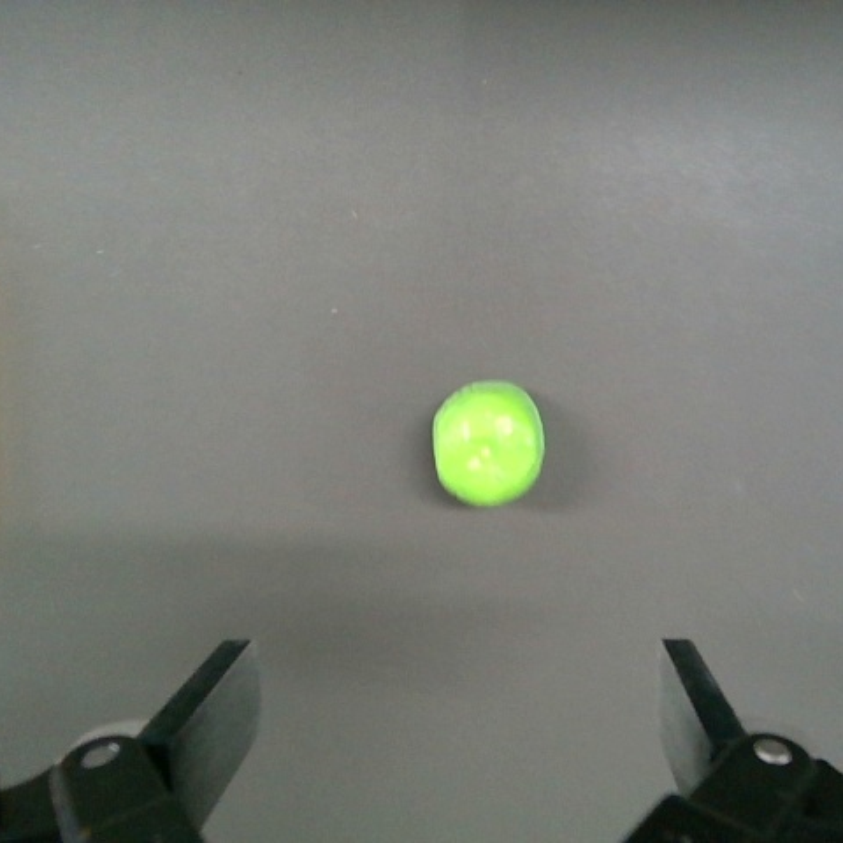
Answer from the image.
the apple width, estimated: 68 mm
